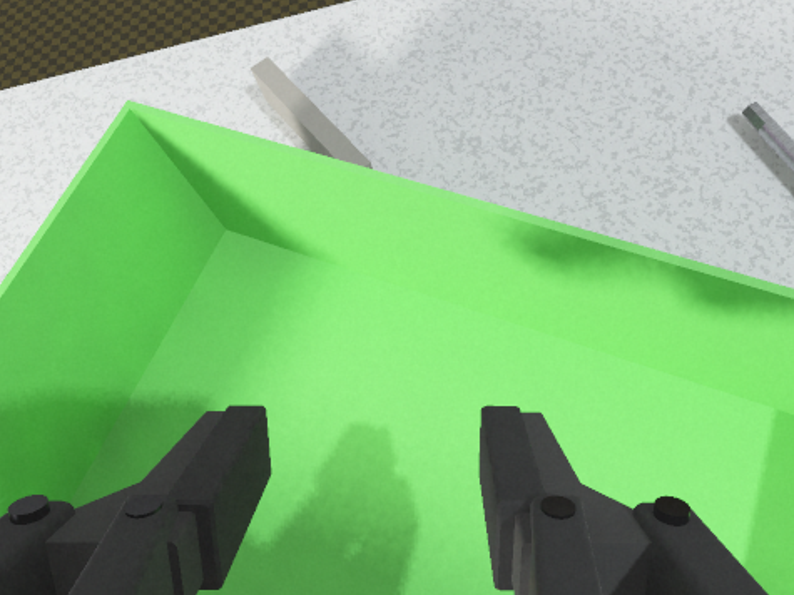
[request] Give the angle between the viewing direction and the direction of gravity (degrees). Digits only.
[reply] 26
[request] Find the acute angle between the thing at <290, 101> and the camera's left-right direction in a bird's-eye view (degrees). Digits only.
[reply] 52
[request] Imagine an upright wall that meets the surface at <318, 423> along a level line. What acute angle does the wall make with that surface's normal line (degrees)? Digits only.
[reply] 0
